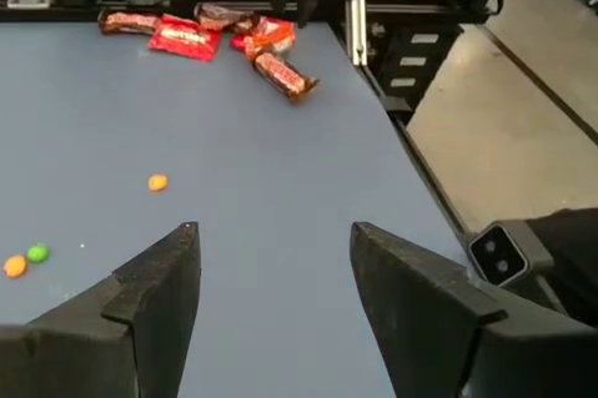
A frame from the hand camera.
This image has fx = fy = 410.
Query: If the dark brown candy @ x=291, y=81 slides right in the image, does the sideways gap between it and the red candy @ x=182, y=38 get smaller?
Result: no
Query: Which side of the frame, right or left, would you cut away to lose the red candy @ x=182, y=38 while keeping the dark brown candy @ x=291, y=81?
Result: left
